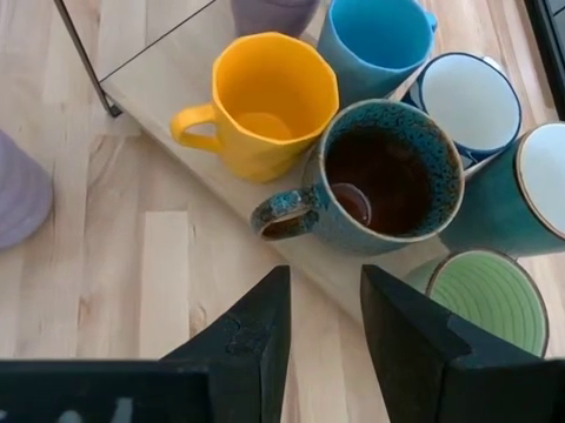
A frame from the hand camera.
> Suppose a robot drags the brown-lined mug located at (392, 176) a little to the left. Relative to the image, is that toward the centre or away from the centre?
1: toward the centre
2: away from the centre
1
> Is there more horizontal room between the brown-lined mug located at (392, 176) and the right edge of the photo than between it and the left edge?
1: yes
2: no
2
